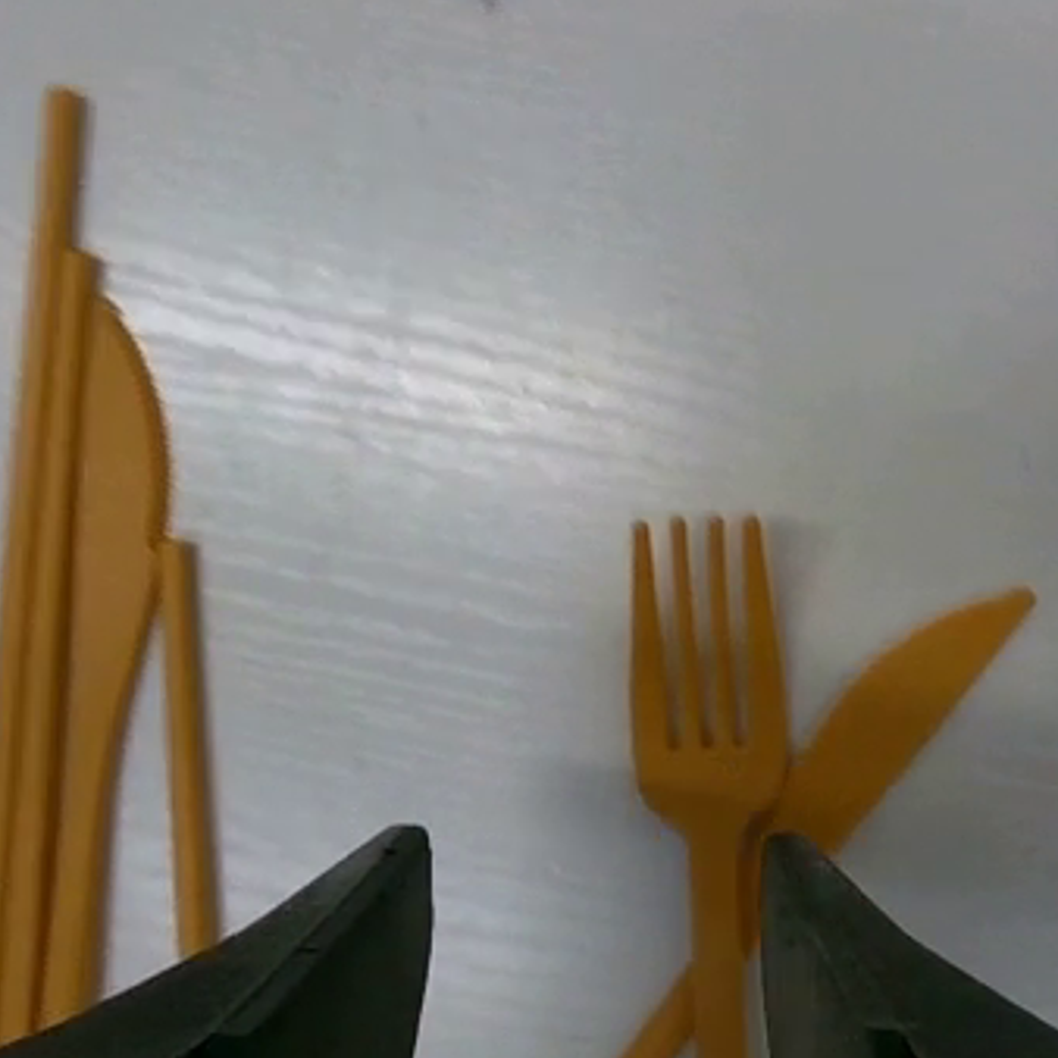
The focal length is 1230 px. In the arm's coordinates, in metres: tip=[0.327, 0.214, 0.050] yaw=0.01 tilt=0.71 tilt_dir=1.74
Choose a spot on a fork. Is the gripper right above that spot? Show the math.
Fork: pixel (712, 740)
Spot straight below the gripper: (635, 786)
Gap right in the picture ≈ 0.012 m
Gap up in the picture ≈ 0.007 m
Picture right, in the arm's axes = (cos(yaw), sin(yaw)) = (cos(0.01), sin(0.01)) = (1.000, 0.010)
Picture up, in the arm's axes = (-sin(yaw), cos(yaw)) = (-0.010, 1.000)
Move = gap right * picture right + gap up * picture up = 0.012 * (1.000, 0.010) + 0.007 * (-0.010, 1.000) = (0.012, 0.007) m
Goal = tip + move = (0.327, 0.214) + (0.012, 0.007) = (0.339, 0.221) m
Distance to move = sqrt(0.012^2 + 0.007^2) = 0.014 m
Lined up (within 0.02 m)? 0.014 < 0.02, so yes
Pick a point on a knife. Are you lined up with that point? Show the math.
Knife: pixel (884, 718)
Spot straight below the gripper: (635, 786)
Gap right in the picture ≈ 0.037 m
Gap up in the picture ≈ 0.011 m
Picture right, in the arm's axes = (cos(yaw), sin(yaw)) = (cos(0.01), sin(0.01)) = (1.000, 0.010)
Picture up, in the arm's axes = (-sin(yaw), cos(yaw)) = (-0.010, 1.000)
Move = gap right * picture right + gap up * picture up = 0.037 * (1.000, 0.010) + 0.011 * (-0.010, 1.000) = (0.037, 0.011) m
Goal = tip + move = (0.327, 0.214) + (0.037, 0.011) = (0.364, 0.225) m
Distance to move = sqrt(0.037^2 + 0.011^2) = 0.039 m
Lined up (within 0.02 m)? 0.039 >= 0.02, so no
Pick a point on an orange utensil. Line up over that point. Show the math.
Orange utensil: pixel (126, 467)
Spot straight below the gripper: (635, 786)
Gap right in the picture ≈ -0.078 m
Gap up in the picture ≈ 0.047 m
Picture right, in the arm's axes = (cos(yaw), sin(yaw)) = (cos(0.01), sin(0.01)) = (1.000, 0.010)
Picture up, in the arm's axes = (-sin(yaw), cos(yaw)) = (-0.010, 1.000)
Move = gap right * picture right + gap up * picture up = -0.078 * (1.000, 0.010) + 0.047 * (-0.010, 1.000) = (-0.078, 0.046) m
Goal = tip + move = (0.327, 0.214) + (-0.078, 0.046) = (0.249, 0.260) m
Distance to move = sqrt((-0.078)^2 + 0.046^2) = 0.091 m
Lined up before the move (within 0.02 m)? 0.091 >= 0.02, so no
